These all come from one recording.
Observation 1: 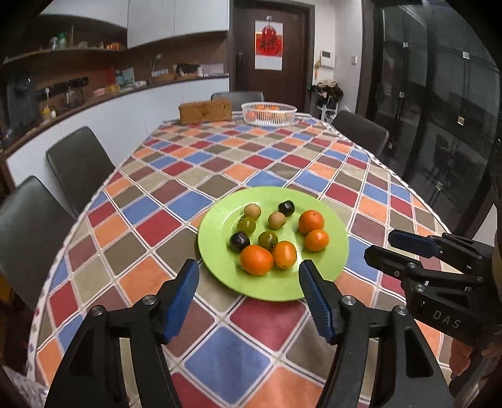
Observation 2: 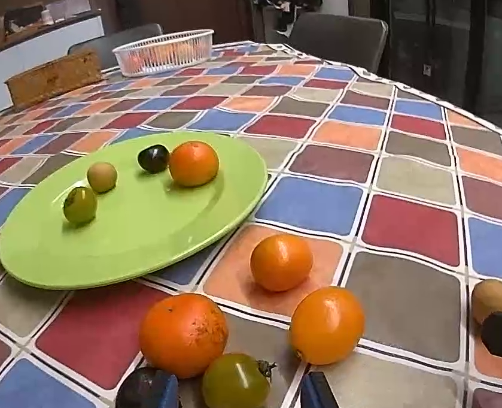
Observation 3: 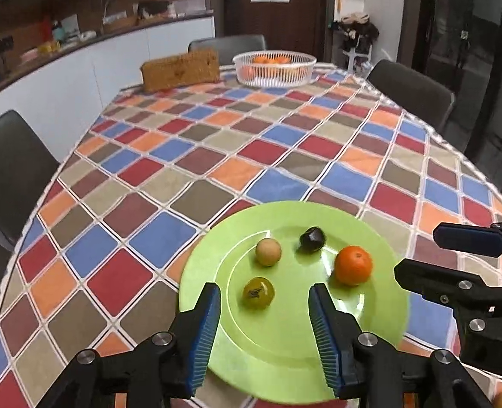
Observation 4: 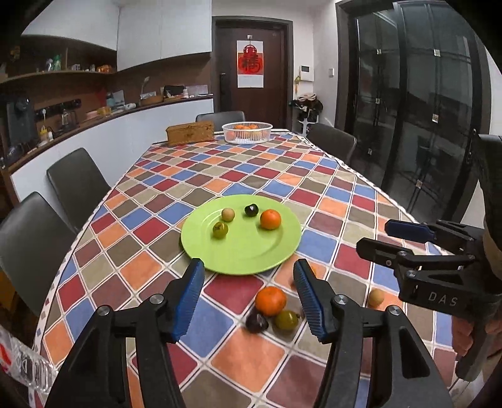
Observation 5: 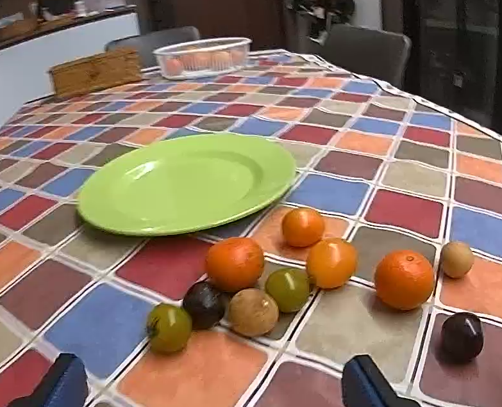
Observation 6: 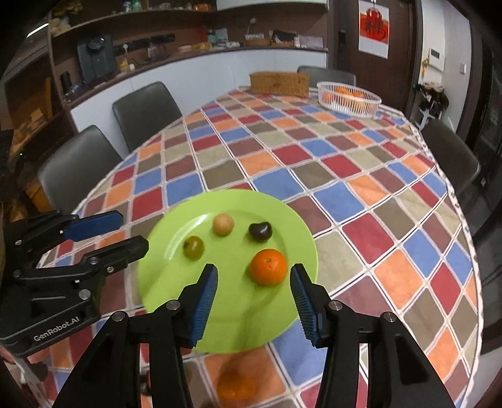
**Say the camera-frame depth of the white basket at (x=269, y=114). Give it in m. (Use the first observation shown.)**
The white basket at (x=269, y=114) has a depth from the camera of 0.76 meters.

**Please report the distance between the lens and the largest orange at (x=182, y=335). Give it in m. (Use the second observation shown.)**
The z-distance from the camera to the largest orange at (x=182, y=335) is 0.14 meters.

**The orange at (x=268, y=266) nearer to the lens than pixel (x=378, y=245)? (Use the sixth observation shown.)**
Yes.

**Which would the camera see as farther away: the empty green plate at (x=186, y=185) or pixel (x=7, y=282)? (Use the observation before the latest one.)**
Of the pair the empty green plate at (x=186, y=185) and pixel (x=7, y=282), the one farther out is the empty green plate at (x=186, y=185).

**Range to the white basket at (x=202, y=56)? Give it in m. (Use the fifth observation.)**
Measured from the camera, the white basket at (x=202, y=56) is 0.96 meters away.

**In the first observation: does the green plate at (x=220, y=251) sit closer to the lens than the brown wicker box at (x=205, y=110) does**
Yes.

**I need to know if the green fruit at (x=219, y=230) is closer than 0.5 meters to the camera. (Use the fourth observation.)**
Yes.

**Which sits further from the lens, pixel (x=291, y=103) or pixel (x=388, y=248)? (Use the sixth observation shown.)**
Between pixel (x=291, y=103) and pixel (x=388, y=248), the one that lies farther from the camera is pixel (x=291, y=103).

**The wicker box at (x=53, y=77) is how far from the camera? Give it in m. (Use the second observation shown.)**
From the look of it, the wicker box at (x=53, y=77) is 0.83 meters from the camera.

